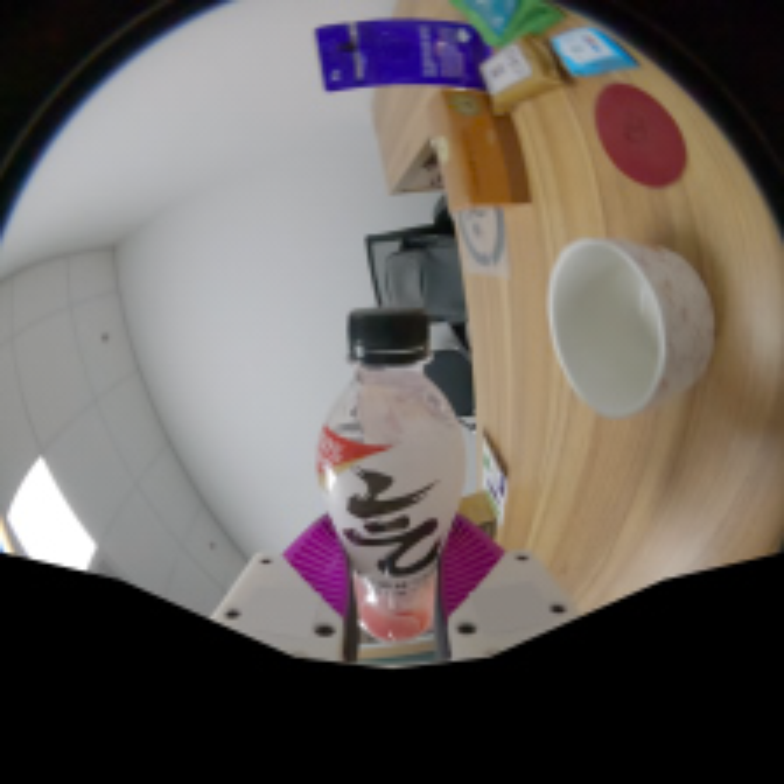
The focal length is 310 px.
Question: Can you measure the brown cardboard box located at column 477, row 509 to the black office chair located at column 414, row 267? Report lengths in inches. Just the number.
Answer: 33.7

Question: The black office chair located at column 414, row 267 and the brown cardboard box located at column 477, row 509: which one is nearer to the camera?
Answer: brown cardboard box

